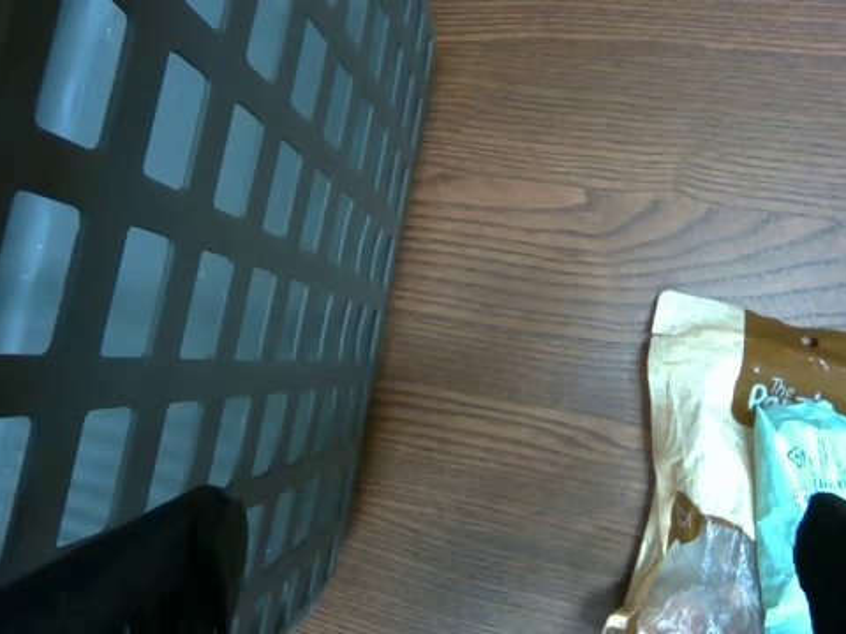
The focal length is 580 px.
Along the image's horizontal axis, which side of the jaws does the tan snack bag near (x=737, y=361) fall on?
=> right
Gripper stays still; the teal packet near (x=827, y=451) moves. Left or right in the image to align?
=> left
